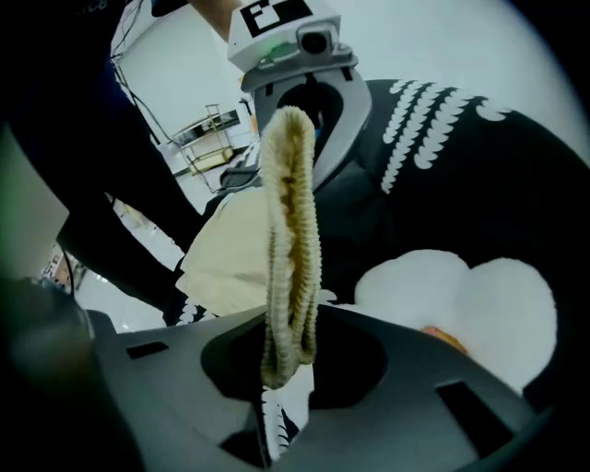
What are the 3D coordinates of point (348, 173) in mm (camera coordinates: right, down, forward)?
(158, -184, 383)

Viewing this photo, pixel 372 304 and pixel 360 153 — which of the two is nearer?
pixel 372 304

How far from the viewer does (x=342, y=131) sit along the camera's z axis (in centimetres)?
7.3

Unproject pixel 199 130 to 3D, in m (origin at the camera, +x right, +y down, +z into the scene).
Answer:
(-1.461, -1.607, 1.588)

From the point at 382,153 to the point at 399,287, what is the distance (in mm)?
337

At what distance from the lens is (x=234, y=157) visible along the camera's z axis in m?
1.781

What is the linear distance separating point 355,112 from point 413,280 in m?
0.177

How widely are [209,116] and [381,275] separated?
8.449ft

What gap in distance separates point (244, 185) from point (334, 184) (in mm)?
294

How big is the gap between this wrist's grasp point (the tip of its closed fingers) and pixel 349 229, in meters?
0.199

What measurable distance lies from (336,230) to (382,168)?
22.6cm

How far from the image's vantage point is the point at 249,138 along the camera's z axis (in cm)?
172.9

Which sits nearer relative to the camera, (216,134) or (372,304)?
(372,304)

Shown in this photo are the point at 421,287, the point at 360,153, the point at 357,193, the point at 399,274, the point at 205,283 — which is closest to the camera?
the point at 421,287

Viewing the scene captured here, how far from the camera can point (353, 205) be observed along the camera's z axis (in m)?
0.299

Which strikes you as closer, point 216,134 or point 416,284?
point 416,284

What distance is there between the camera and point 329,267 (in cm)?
21.9

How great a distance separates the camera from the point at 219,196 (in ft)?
1.452

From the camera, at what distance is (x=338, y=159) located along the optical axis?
0.260 ft

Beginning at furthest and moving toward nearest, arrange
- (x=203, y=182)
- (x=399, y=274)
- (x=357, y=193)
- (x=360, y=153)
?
(x=203, y=182)
(x=360, y=153)
(x=357, y=193)
(x=399, y=274)

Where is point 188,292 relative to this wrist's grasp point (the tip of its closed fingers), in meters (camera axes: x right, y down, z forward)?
(-0.204, 0.061, 0.119)

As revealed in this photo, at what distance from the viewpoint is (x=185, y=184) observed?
1682mm

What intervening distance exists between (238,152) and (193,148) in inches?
28.72

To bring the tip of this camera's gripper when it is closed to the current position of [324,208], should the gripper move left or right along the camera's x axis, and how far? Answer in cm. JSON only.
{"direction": "right", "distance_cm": 7.3}

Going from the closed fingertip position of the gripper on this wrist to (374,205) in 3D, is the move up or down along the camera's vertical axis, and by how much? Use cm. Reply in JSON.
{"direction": "up", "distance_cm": 12.2}

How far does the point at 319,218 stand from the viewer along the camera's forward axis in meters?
0.287

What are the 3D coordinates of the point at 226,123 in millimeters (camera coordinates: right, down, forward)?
(-1015, -1660, 1611)
